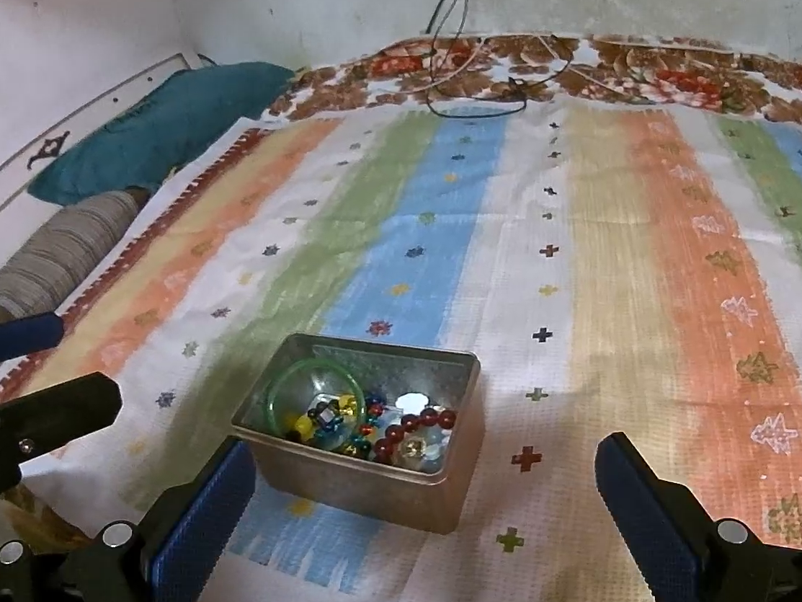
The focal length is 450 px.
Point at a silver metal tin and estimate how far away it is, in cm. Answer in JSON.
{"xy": [424, 501], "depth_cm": 22.6}
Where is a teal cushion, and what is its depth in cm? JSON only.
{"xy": [179, 120], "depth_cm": 80.2}
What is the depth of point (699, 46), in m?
0.769
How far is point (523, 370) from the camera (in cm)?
33.4
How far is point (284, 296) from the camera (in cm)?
44.9
